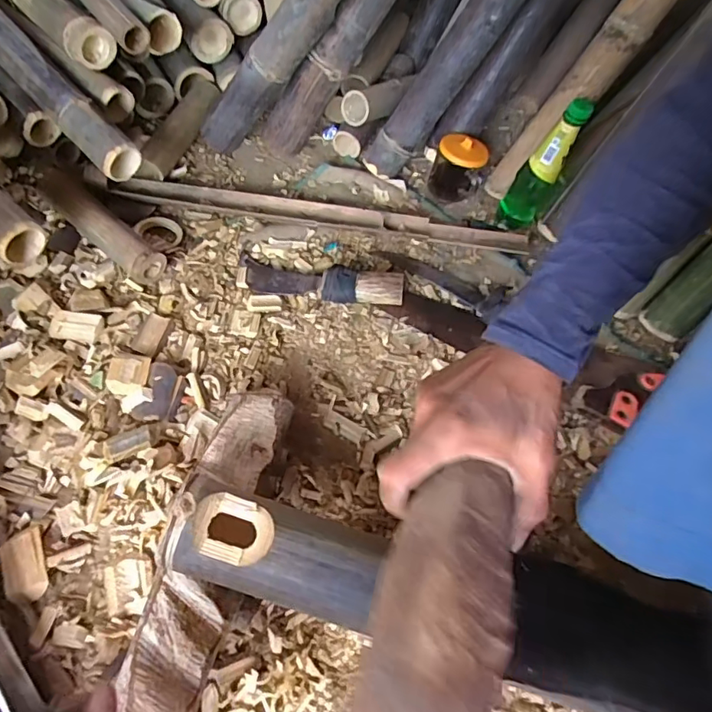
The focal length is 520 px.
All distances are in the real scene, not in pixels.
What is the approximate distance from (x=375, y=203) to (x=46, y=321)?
52.8 cm

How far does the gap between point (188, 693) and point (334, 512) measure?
0.212 m

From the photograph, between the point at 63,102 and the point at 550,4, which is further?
the point at 550,4

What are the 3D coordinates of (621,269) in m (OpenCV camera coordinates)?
(0.175, -0.060, 0.363)

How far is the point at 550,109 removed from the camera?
777mm

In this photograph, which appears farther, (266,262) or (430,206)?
(430,206)

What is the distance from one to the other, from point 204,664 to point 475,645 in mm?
275

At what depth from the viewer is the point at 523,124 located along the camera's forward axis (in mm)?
1039

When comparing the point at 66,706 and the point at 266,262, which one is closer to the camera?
the point at 66,706

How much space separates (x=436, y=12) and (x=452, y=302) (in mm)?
622

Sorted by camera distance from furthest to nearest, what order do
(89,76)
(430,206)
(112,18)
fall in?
(430,206) → (89,76) → (112,18)

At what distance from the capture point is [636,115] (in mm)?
738

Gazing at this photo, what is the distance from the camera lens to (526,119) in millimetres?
1037

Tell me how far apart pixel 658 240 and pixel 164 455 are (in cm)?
48.6

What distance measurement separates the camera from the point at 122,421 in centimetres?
57.9

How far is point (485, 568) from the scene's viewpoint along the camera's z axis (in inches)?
11.97

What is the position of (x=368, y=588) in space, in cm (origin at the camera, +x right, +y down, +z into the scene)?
(0.7, 18.6, 45.0)

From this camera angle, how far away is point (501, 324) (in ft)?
1.268

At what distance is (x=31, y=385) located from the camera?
568 millimetres

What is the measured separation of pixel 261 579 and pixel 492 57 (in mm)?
750

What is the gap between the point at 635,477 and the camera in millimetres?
320

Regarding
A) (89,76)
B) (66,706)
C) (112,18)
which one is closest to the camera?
(66,706)

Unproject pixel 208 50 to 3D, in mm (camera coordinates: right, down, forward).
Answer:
(-258, -537, 830)
